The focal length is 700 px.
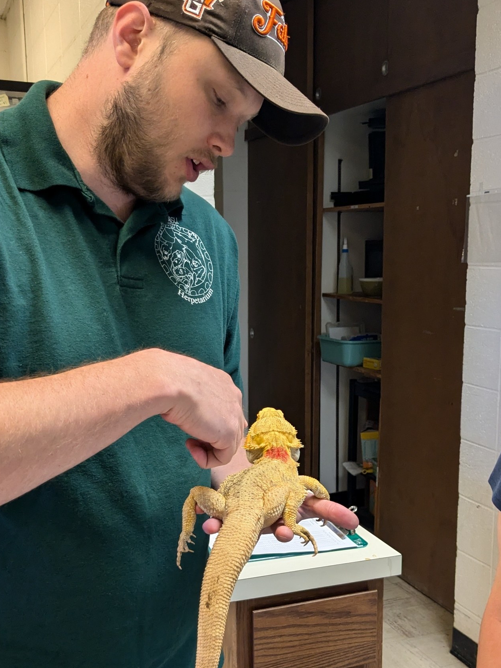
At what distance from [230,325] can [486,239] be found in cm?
191

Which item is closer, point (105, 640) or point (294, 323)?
point (105, 640)

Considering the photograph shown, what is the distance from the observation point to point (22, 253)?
3.25ft

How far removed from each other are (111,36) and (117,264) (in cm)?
36

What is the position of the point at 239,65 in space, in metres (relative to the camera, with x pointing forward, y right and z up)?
(1.07, -0.02, 0.40)

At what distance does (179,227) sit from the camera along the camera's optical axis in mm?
1239

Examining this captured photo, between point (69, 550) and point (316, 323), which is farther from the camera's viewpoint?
point (316, 323)

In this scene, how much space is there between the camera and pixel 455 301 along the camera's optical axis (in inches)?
132

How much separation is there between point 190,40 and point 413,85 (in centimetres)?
277

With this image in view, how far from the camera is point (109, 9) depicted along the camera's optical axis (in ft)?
3.86

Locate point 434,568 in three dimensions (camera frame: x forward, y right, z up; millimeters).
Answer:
(3551, 955, -1219)

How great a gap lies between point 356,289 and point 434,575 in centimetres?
192

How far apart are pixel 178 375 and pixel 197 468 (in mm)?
384

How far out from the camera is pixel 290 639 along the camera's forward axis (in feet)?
6.12

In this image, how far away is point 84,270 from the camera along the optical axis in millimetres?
1058

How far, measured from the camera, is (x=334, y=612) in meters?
1.88

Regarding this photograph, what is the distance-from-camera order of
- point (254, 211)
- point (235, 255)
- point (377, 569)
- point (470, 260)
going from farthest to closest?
point (254, 211) > point (470, 260) > point (377, 569) > point (235, 255)

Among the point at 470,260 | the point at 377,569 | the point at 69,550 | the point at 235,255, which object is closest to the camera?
the point at 69,550

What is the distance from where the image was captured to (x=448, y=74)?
328 cm

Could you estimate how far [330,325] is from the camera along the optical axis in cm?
464

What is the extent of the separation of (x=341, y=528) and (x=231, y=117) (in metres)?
0.71

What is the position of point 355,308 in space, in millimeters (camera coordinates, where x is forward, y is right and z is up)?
(4715, 708, 169)
